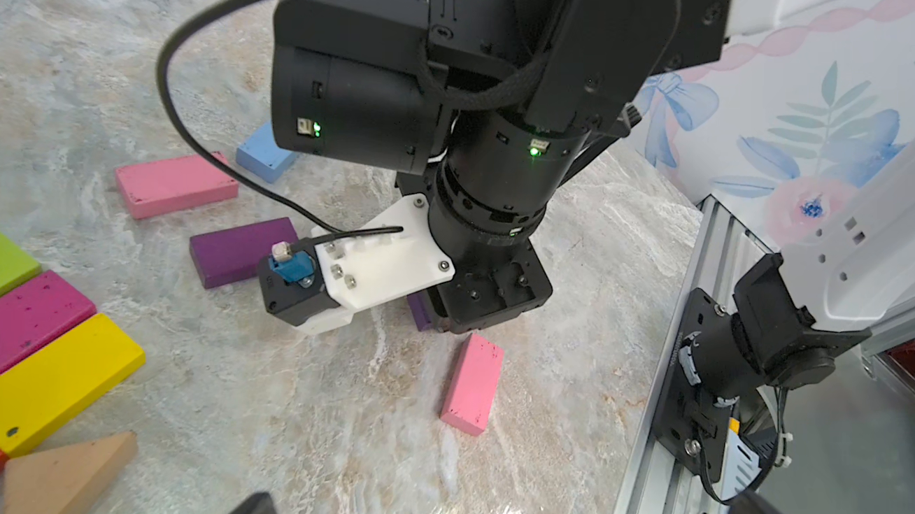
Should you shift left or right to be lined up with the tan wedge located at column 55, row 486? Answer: left
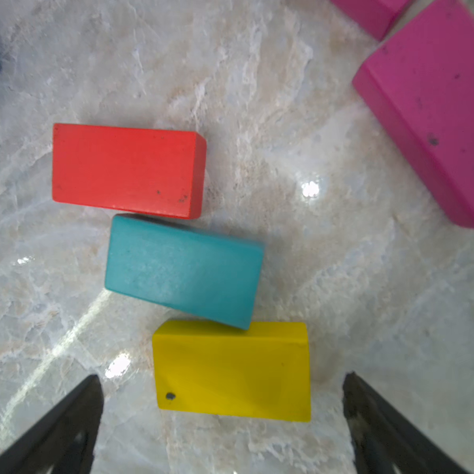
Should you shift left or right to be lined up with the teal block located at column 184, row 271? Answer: left
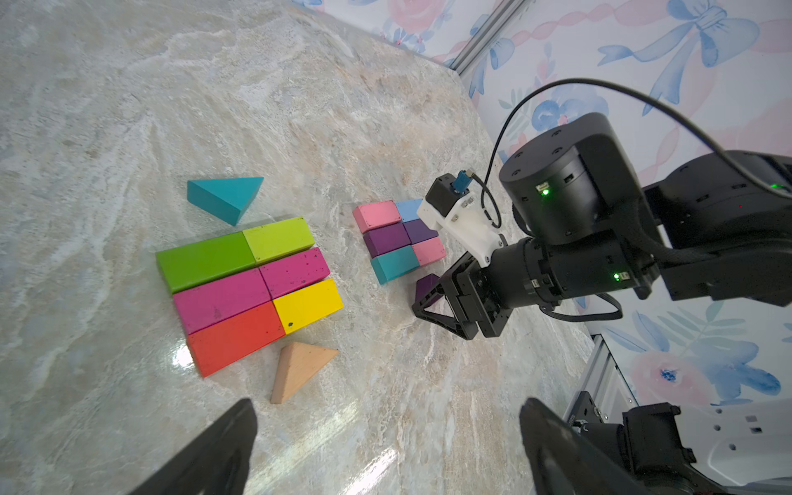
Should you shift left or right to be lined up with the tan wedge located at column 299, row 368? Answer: left
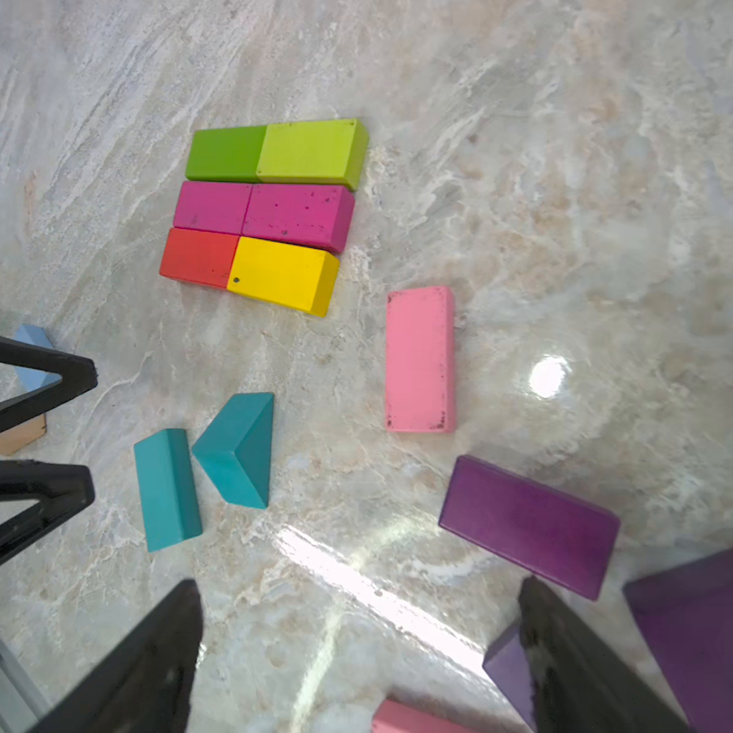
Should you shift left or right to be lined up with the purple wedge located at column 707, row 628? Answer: right
